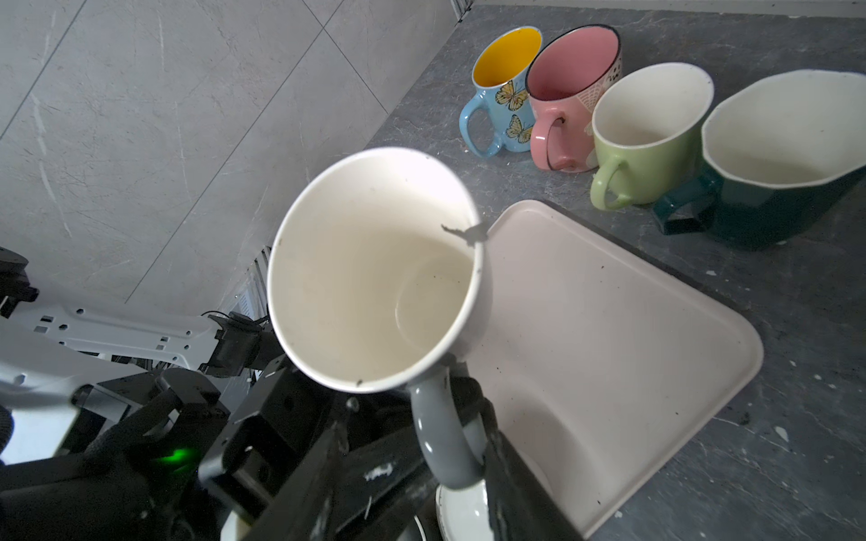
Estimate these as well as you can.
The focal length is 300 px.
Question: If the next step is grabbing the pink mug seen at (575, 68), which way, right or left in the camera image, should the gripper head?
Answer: Right

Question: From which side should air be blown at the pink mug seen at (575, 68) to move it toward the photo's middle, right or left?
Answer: Right

